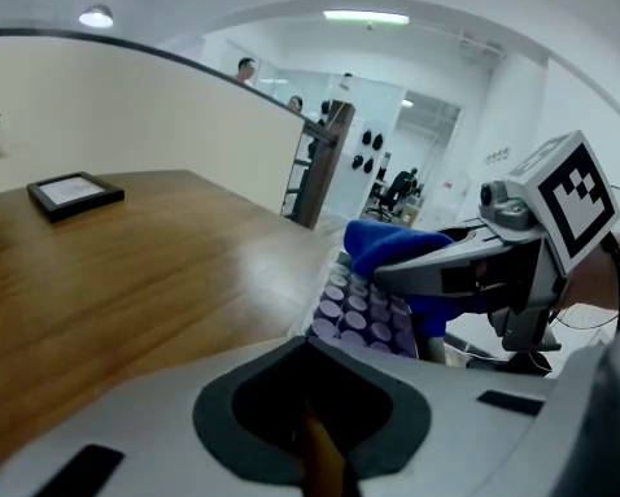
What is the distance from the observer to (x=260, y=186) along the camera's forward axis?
2.416ft

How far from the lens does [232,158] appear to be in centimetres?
55.8

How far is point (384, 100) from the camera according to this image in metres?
2.517

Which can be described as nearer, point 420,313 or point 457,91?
point 420,313

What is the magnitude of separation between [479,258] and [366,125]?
3.416 m

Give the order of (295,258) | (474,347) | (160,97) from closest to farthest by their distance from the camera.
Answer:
(295,258) < (160,97) < (474,347)

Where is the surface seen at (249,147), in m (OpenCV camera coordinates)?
(-0.201, -0.341, 0.594)

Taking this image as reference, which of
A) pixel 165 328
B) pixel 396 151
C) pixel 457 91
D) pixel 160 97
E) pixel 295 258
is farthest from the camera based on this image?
pixel 396 151

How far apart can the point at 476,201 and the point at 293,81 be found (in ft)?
11.911

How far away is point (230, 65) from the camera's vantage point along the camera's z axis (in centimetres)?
244.1

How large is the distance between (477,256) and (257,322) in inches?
6.36

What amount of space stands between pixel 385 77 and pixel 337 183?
1922mm

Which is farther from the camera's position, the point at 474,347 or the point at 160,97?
the point at 474,347

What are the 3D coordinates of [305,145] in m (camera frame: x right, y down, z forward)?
(-0.072, -1.838, 3.251)

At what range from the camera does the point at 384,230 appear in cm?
17.3

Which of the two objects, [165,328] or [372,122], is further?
[372,122]

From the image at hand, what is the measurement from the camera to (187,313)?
124 mm

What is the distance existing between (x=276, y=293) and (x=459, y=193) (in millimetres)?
2448

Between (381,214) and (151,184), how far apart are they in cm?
478.6

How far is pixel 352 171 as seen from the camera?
10.244ft

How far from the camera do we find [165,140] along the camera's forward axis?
352mm

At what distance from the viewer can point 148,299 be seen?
0.392 feet

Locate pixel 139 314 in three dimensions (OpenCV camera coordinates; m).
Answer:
(-0.118, 0.047, 0.106)
